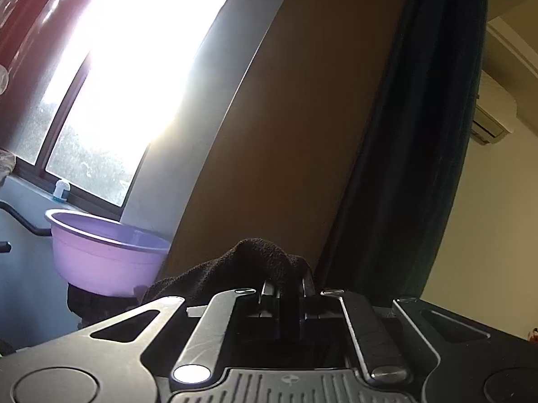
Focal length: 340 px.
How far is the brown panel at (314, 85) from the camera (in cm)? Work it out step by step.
Actual size ≈ 29.7 cm
Edges: (253, 59), (370, 110)
Size in the image = sqrt((370 - 253)^2 + (110 - 59)^2) = 128 px
Depth = focal length * actual size / size in the image = 340 * 29.7 / 128 = 78.9 cm
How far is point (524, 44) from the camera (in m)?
1.286
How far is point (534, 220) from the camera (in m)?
1.726
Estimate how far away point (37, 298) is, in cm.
104.9
